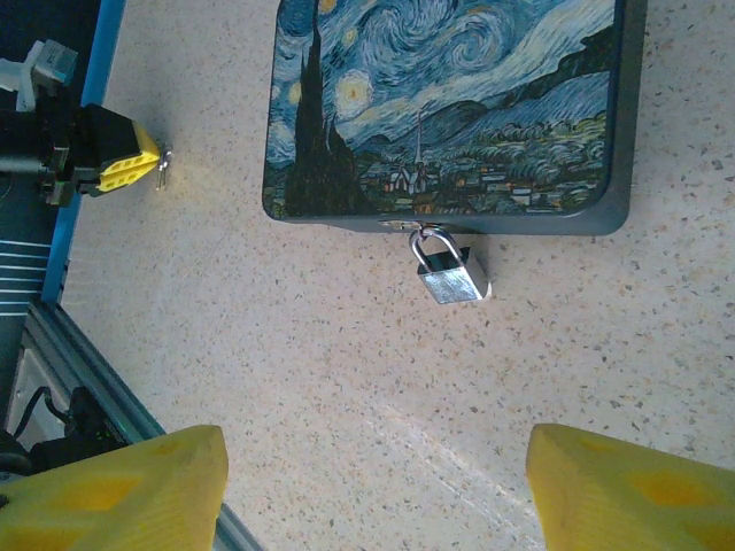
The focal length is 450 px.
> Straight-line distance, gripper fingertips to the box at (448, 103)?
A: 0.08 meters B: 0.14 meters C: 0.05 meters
B
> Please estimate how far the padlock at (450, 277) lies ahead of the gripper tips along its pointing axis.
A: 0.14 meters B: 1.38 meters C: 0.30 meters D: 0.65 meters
A
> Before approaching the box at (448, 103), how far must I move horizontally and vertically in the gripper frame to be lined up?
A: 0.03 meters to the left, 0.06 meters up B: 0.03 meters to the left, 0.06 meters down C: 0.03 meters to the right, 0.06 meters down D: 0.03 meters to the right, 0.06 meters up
D
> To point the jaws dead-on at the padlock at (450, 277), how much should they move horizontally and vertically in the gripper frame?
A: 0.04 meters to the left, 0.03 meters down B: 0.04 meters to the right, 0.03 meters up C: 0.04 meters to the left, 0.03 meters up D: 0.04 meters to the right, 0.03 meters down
D
